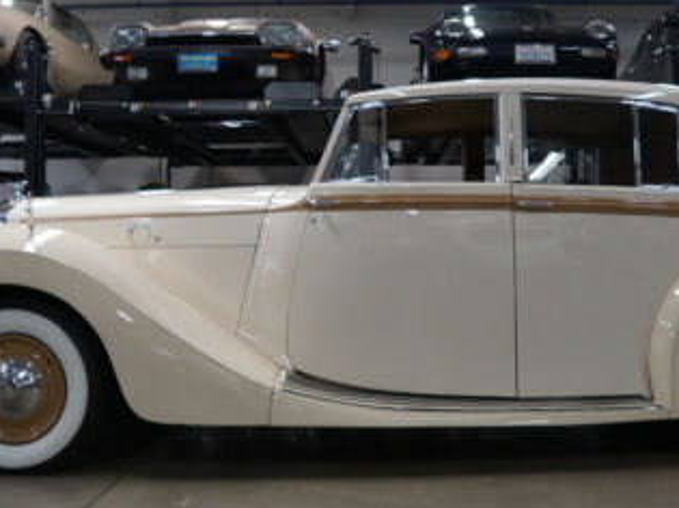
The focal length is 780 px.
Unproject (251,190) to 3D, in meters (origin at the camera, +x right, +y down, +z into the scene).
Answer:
(-0.36, -0.27, 3.25)

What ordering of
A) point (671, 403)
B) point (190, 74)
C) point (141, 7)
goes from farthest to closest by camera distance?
point (141, 7)
point (190, 74)
point (671, 403)

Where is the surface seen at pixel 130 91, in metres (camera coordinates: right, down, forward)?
(-1.62, -1.28, 6.18)

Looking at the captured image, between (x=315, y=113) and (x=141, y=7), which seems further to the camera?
(x=141, y=7)

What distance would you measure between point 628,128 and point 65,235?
2.27 metres

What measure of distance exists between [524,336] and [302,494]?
3.23 ft

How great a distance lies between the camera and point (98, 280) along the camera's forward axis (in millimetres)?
2984

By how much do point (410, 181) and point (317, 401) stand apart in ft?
2.93

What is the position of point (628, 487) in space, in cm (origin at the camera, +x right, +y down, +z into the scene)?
(104, 84, 279)

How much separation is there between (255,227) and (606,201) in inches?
54.4

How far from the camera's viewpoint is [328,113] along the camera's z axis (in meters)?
6.19

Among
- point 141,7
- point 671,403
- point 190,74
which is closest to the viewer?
point 671,403

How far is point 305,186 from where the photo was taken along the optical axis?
318cm

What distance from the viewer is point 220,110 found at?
20.0 ft

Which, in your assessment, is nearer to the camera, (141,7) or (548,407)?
(548,407)

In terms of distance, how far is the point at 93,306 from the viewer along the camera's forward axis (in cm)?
298

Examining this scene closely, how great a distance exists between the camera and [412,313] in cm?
296

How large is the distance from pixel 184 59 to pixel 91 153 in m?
4.03

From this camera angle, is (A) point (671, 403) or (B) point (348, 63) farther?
(B) point (348, 63)

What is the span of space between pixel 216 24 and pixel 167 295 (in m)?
3.72

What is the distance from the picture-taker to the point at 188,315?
3.03 metres

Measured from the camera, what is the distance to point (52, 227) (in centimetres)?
329

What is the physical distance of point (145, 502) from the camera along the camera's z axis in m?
2.80
